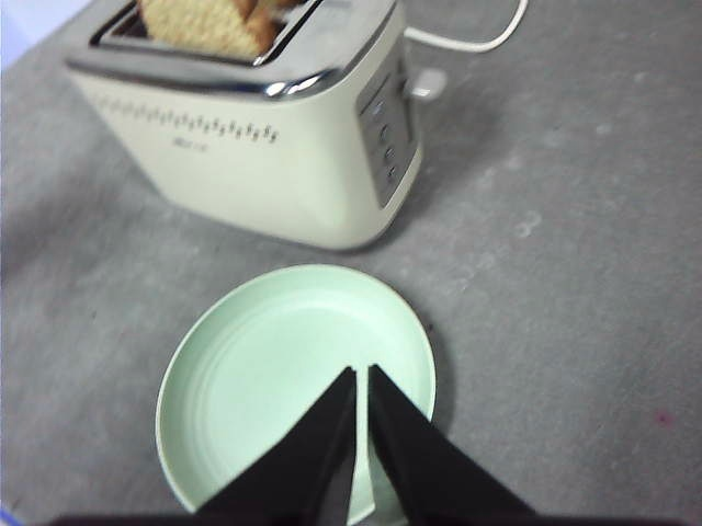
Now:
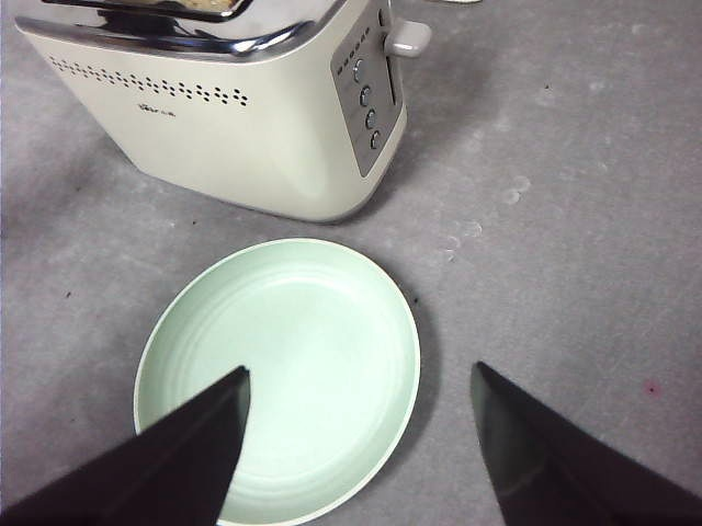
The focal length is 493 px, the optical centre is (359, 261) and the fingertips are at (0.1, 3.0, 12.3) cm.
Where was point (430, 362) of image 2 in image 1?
[445, 388]
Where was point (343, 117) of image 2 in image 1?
[364, 154]
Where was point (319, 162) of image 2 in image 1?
[340, 195]
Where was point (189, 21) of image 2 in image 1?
[225, 66]
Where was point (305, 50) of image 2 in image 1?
[332, 93]
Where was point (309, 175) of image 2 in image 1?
[330, 207]
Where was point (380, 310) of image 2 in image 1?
[396, 336]
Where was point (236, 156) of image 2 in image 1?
[261, 188]
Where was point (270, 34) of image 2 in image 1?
[300, 78]
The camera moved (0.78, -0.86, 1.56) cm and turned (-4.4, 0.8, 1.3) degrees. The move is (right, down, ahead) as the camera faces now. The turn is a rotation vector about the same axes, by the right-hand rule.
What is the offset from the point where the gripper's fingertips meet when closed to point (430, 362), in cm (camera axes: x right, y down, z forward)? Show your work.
Match in image 1: (445, 388)
Lens distortion: small
With the camera's turn undone = (445, 388) rotated by (4.4, -0.8, -1.3) degrees = (439, 346)
Parallax in y = 346 − 362 = -16 px
Pixels from centre = 346 − 261 = 85 px
Depth = (focal length × move down − pixels from centre × move ahead) ÷ parallax = (493 × (-0.86) − 85 × 1.56) ÷ (-16) = (-423.98 − 132.6) ÷ (-16) = -556.58 ÷ (-16) = 34.8 cm
Right of the camera = (x − centre x) × depth ÷ focal length = (430 − 359) × 34.8 ÷ 493 = 5.0 cm
Down from the camera = (y − centre y) × depth ÷ focal length = (362 − 261) × 34.8 ÷ 493 = 7.1 cm
From the fingertips = (right, down, depth) − fingertips = (5.0, 7.1, 34.8) − (0.1, 3.0, 12.3) = (4.9, 4.1, 22.5) cm
If I closed now, would that point be between the fingertips? no
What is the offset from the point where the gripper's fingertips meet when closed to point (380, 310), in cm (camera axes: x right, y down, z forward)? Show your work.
Match in image 1: (396, 336)
Lens distortion: small
With the camera's turn undone = (396, 336) rotated by (4.4, -0.8, -1.3) degrees = (390, 297)
Parallax in y = 297 − 310 = -13 px
Pixels from centre = 297 − 261 = 36 px
Depth = (focal length × move down − pixels from centre × move ahead) ÷ parallax = (493 × (-0.86) − 36 × 1.56) ÷ (-13) = (-423.98 − 56.16) ÷ (-13) = -480.14 ÷ (-13) = 36.9 cm
Right of the camera = (x − centre x) × depth ÷ focal length = (380 − 359) × 36.9 ÷ 493 = 1.6 cm
Down from the camera = (y − centre y) × depth ÷ focal length = (310 − 261) × 36.9 ÷ 493 = 3.7 cm
From the fingertips = (right, down, depth) − fingertips = (1.6, 3.7, 36.9) − (0.1, 3.0, 12.3) = (1.5, 0.7, 24.6) cm
If I closed now, would that point be between the fingertips? no
